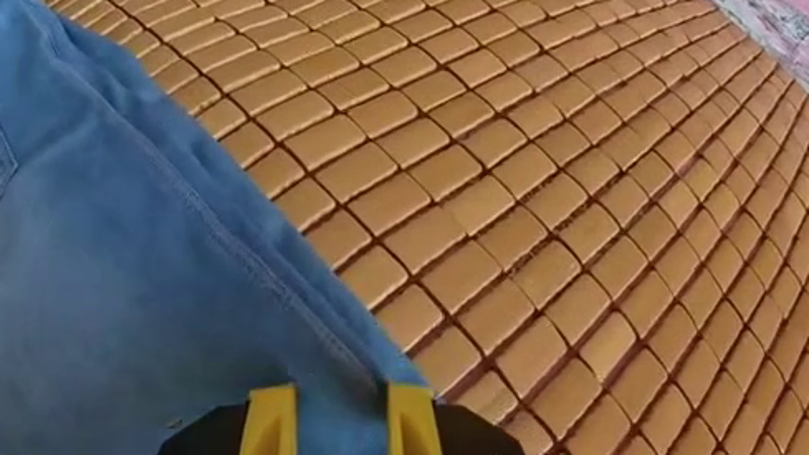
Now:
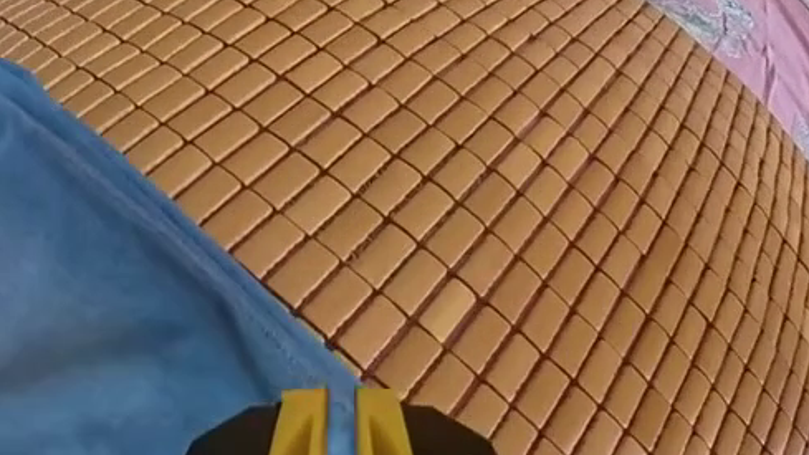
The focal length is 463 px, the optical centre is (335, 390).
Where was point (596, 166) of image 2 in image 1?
[745, 218]
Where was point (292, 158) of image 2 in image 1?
[452, 149]
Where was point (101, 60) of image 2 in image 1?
[247, 16]
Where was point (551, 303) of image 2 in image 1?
[704, 355]
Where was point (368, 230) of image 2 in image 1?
[532, 241]
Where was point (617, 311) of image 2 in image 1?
[760, 375]
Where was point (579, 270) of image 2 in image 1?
[729, 324]
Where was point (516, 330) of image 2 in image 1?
[672, 380]
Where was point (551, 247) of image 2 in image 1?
[704, 293]
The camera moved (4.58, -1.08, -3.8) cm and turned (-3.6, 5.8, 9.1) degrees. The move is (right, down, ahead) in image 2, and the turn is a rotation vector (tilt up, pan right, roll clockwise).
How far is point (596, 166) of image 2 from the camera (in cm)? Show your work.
Same point in image 1: (745, 218)
Lens distortion: too large to triangulate
Depth ≈ 29.4 cm
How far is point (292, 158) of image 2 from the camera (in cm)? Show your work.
Same point in image 1: (452, 149)
Lens distortion: too large to triangulate
Depth ≈ 26.2 cm
